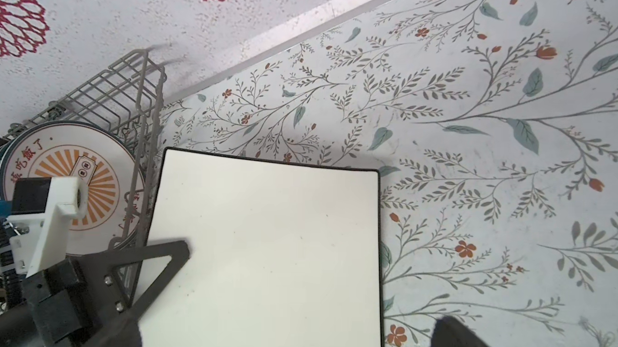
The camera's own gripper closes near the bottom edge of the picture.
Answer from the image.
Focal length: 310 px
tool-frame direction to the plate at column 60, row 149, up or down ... down
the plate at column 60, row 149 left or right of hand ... left
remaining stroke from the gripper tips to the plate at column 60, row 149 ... 31.1 cm
